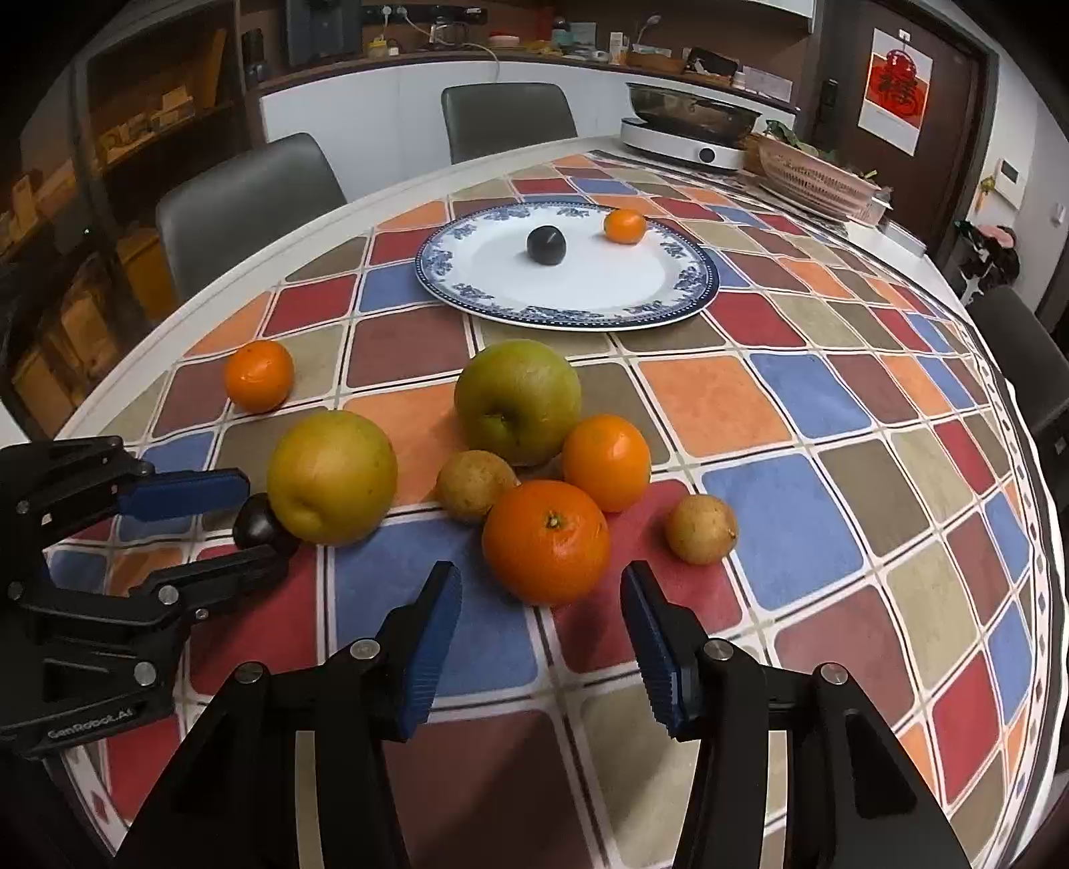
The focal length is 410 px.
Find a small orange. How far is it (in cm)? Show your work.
Location: (543, 532)
Opposite edges: (482, 542), (609, 542)
Size in pixels = 609 - 482 = 127 px
Physical size ≈ 3.9 cm
Distance = focal length · physical size / size in pixels = 410 · 3.9 / 127 = 12.6 cm
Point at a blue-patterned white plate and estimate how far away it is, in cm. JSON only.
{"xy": [473, 263], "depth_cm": 26.8}
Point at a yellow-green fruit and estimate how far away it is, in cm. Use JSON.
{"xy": [332, 468], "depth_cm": 11.6}
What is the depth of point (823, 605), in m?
0.13
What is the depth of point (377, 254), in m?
0.29
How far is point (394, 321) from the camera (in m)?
0.23
